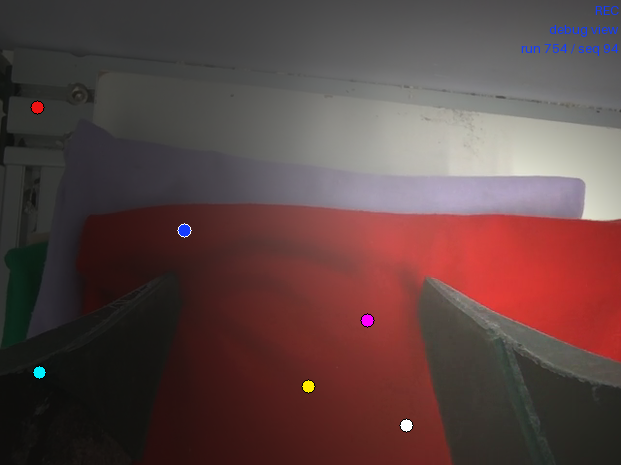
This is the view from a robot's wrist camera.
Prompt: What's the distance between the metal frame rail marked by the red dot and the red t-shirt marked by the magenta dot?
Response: 21.8 centimetres or so.

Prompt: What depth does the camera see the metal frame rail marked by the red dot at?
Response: The depth is 23.1 centimetres.

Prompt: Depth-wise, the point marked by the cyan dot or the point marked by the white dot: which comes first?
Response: The nearer one is the point marked by the cyan dot.

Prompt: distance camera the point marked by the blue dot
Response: Roughly 14.0 centimetres.

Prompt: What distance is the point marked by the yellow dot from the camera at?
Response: It's roughly 14.4 centimetres from the lens.

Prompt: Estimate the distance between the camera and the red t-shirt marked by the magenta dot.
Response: It's roughly 14.8 centimetres from the lens.

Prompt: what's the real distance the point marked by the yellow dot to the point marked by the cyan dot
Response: 9.2 centimetres or so.

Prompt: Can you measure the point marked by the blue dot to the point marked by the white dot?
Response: The distance is about 10.3 centimetres.

